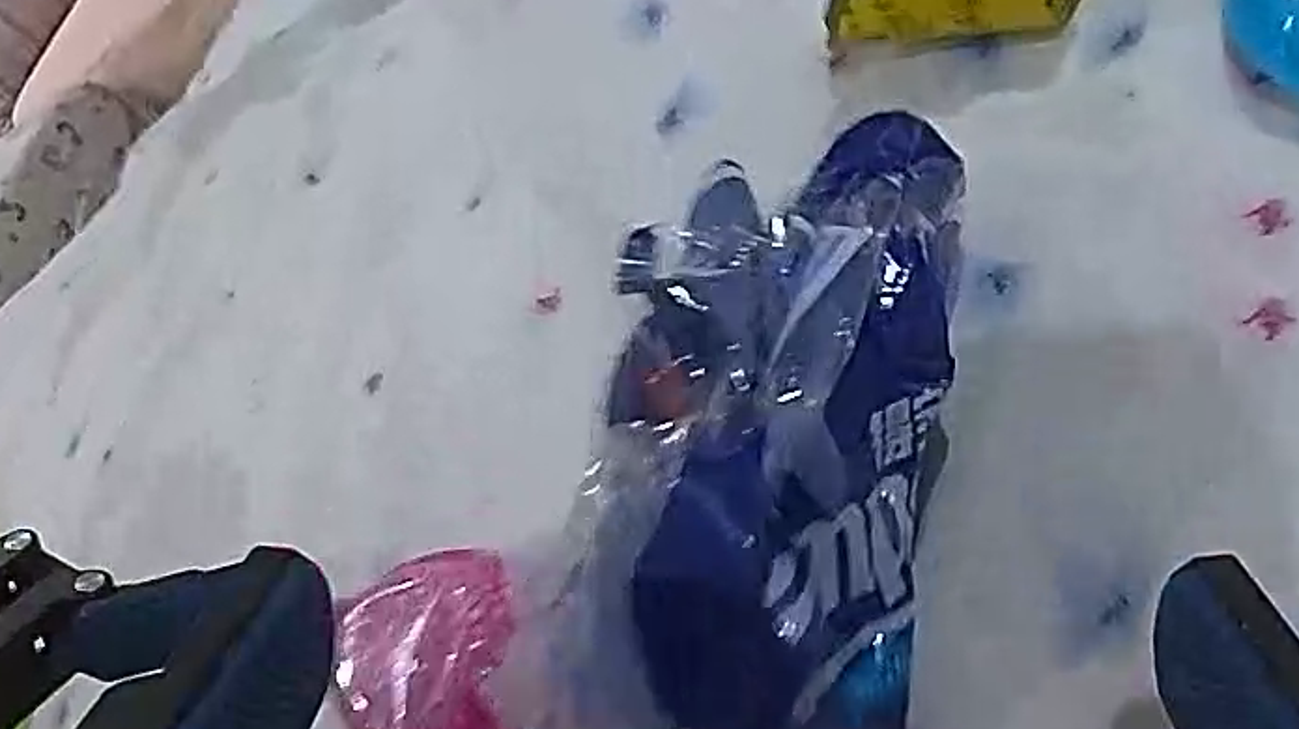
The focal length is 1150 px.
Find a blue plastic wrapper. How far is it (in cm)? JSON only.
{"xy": [799, 498], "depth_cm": 12.4}
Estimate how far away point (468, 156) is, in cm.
30.2
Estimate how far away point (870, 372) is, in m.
0.14
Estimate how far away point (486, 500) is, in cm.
22.0
